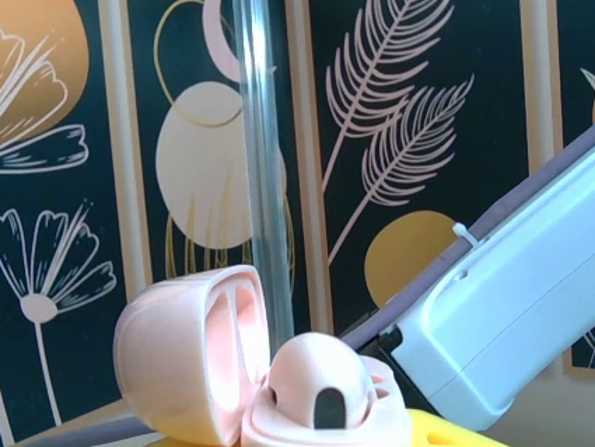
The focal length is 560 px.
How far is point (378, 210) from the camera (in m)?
0.82
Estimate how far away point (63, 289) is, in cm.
62.3
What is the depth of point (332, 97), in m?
0.84
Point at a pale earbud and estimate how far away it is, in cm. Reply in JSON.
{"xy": [319, 386], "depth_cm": 6.9}
